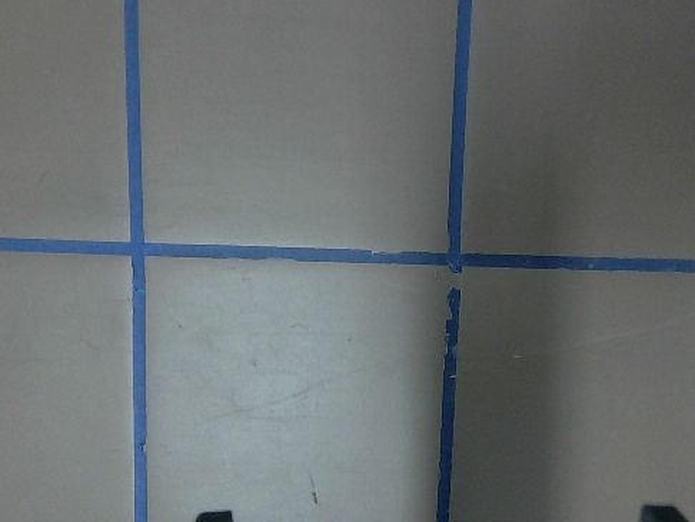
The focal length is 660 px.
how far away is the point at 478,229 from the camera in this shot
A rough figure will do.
approximately 49 cm
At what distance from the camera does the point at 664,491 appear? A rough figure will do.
approximately 51 cm
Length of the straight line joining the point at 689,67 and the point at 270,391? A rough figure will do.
approximately 39 cm
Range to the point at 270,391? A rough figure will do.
approximately 52 cm
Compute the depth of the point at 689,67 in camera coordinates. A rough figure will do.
approximately 47 cm
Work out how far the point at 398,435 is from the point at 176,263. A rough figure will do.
approximately 22 cm
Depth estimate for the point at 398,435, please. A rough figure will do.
approximately 51 cm
